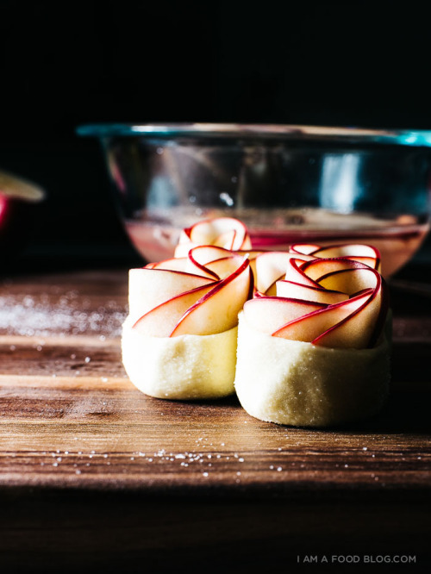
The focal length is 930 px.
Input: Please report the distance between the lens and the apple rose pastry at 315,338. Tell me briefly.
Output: Approximately 358 millimeters.
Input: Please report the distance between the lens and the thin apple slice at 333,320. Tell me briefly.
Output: Approximately 359 millimeters.
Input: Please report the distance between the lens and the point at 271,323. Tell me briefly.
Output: Approximately 365 millimeters.
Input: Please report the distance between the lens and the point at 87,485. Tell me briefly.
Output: Approximately 321 millimeters.
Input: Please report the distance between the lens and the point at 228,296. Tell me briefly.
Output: Approximately 385 millimeters.
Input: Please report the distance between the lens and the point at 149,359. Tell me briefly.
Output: Approximately 387 millimeters.
